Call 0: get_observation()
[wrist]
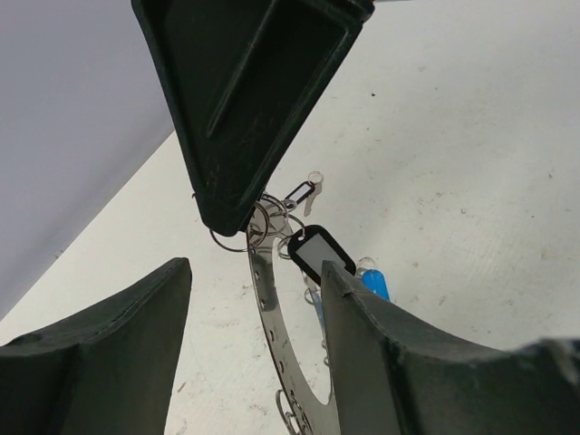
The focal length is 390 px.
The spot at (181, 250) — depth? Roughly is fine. 53 cm
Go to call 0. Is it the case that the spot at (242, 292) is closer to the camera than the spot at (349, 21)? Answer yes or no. No
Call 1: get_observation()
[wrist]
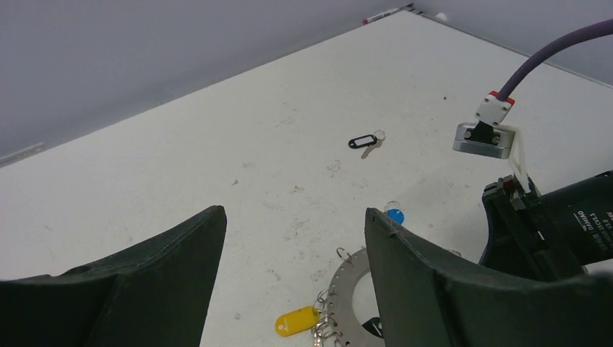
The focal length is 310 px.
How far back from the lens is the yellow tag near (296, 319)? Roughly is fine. 33 cm
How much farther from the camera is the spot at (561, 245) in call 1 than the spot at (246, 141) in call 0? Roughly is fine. 9 cm
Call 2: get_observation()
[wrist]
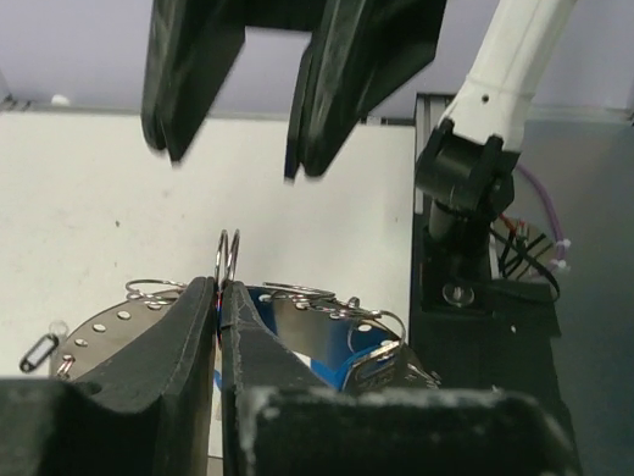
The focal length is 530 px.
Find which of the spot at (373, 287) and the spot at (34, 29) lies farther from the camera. The spot at (34, 29)
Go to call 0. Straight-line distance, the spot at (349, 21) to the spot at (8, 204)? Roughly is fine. 66 cm
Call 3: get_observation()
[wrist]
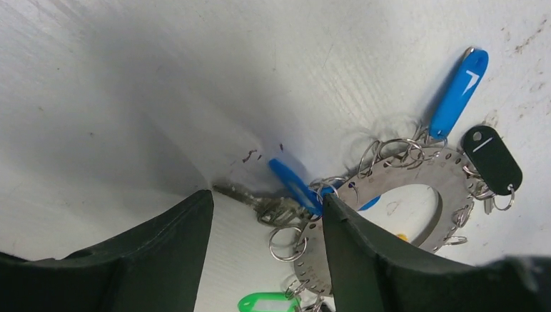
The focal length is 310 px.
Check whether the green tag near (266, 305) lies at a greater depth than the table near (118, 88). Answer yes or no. Yes
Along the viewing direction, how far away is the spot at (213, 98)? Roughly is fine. 13 cm
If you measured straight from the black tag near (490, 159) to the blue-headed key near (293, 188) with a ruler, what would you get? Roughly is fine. 13 cm
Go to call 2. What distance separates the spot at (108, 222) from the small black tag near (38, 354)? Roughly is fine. 20 cm
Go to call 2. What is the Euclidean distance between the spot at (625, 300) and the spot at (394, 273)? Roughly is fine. 22 cm
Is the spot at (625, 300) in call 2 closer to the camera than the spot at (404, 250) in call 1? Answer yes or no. No
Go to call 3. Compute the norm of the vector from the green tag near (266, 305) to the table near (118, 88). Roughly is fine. 18 cm
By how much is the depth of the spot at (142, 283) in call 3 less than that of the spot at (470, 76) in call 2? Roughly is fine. 43 cm
